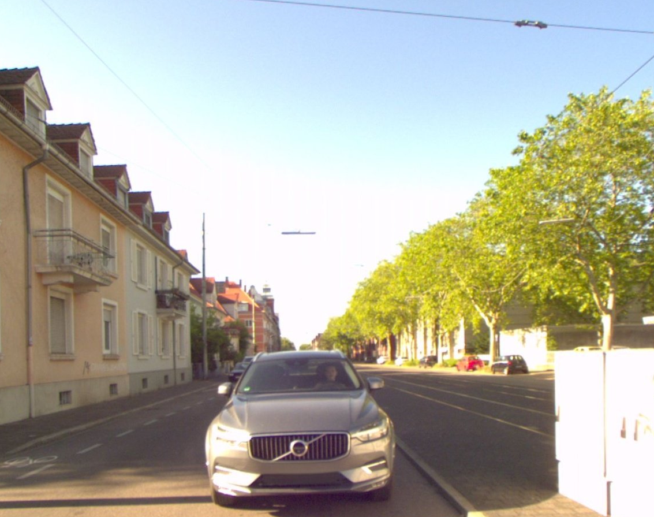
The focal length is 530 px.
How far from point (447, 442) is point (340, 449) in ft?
16.1

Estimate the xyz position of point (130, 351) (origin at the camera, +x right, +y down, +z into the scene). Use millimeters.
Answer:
(-8390, 3952, 21557)

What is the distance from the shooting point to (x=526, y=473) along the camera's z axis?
6.54 metres

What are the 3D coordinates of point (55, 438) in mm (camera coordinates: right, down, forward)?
(-5935, 3878, 10573)

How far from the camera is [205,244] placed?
3913cm

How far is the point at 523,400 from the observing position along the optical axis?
53.2 ft

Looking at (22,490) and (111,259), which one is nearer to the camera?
(22,490)

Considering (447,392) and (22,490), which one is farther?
(447,392)

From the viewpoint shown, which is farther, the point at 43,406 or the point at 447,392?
the point at 447,392

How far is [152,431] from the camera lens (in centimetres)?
1199

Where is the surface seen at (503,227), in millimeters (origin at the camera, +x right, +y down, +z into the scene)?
(9351, -1421, 29605)

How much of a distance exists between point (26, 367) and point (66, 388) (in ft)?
7.58

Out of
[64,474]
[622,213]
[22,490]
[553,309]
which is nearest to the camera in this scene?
[22,490]

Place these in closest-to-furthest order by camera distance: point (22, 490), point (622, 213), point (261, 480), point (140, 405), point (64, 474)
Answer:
point (261, 480) → point (22, 490) → point (64, 474) → point (140, 405) → point (622, 213)

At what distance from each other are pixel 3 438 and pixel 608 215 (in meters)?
34.2

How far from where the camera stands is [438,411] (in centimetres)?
1388

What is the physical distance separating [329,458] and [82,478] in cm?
465

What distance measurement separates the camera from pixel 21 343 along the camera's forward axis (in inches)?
514

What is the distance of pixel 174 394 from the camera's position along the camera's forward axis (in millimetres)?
22927

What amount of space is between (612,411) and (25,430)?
1231 centimetres

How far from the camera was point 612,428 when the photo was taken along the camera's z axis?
4207 mm

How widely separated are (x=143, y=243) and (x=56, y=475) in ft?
60.2

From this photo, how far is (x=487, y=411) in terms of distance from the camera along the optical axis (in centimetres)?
1357
